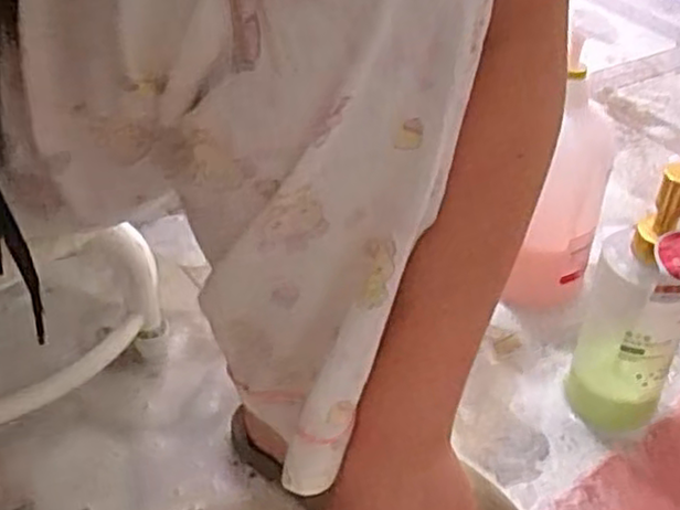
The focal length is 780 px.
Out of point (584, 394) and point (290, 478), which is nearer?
point (290, 478)

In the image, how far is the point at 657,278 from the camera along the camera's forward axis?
1.586ft

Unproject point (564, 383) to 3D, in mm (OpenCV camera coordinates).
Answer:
(184, 105, 613)

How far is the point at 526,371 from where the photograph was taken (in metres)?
0.629

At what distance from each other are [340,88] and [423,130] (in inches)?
1.97

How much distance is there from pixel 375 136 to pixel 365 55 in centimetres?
4.1

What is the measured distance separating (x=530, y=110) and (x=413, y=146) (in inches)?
3.73

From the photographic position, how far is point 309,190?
1.028 feet

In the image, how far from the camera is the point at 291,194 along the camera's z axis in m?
0.312

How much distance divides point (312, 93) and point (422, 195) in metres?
0.077

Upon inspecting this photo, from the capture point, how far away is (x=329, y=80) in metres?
0.273

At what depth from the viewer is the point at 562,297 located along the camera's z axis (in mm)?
672

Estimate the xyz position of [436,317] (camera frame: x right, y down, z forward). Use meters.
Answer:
(0.051, 0.032, 0.395)

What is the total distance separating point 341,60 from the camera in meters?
0.269

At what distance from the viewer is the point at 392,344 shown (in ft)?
1.313

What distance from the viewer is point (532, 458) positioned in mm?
559

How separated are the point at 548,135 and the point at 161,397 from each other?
0.354 meters

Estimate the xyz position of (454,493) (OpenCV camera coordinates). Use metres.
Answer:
(0.065, 0.134, 0.426)
